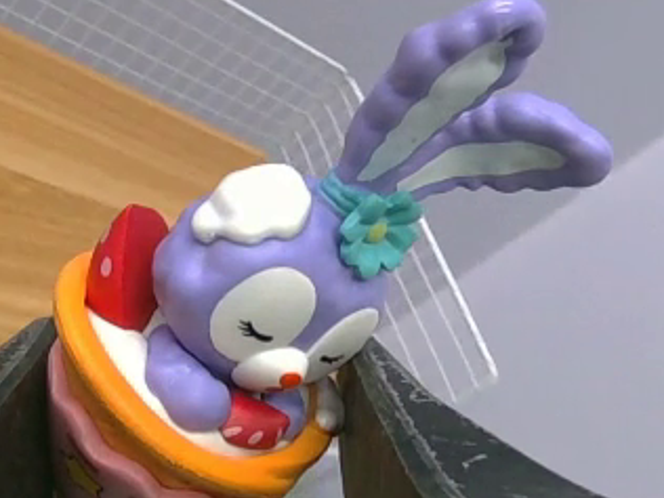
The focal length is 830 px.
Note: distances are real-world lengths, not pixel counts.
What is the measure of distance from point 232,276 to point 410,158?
2.9cm

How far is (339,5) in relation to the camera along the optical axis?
645 mm

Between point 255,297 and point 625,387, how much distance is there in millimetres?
795

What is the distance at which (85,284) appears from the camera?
0.387 ft

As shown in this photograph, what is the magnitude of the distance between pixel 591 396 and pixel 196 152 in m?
0.575

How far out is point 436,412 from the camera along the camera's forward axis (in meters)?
0.103

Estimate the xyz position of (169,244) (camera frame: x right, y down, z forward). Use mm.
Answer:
(-23, -1, 112)

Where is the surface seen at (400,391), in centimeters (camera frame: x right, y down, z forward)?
(0.9, 1.9, 11.0)

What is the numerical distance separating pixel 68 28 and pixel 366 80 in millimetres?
335

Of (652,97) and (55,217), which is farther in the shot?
(652,97)

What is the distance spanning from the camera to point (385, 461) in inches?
3.71

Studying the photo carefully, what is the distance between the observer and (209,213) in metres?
0.109

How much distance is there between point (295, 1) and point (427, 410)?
56.9 cm

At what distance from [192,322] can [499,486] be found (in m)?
0.047

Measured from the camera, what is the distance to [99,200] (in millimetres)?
341

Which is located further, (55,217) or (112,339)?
(55,217)

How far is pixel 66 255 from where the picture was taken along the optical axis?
1.002ft

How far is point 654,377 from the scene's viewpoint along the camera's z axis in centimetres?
82.2

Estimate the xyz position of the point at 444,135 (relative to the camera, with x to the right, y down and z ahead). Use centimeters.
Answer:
(1.5, -1.6, 11.5)

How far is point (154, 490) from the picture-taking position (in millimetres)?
113

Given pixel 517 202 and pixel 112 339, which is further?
pixel 517 202

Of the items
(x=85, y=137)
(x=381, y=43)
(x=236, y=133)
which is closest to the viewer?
(x=85, y=137)

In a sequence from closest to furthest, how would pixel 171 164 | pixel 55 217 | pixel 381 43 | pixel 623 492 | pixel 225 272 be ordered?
1. pixel 225 272
2. pixel 55 217
3. pixel 171 164
4. pixel 381 43
5. pixel 623 492
